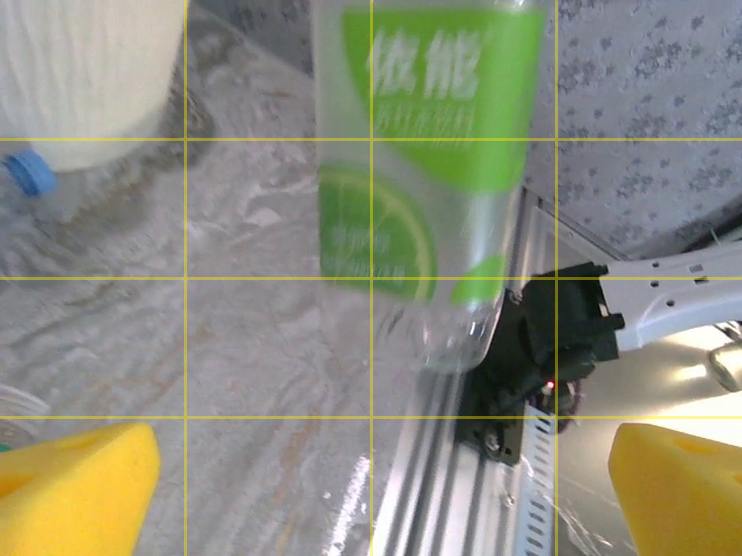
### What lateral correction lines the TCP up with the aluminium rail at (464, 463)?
Right by 0.076 metres

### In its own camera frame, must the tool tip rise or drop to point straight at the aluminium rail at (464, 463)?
Down

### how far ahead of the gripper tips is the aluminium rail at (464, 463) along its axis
0.232 metres

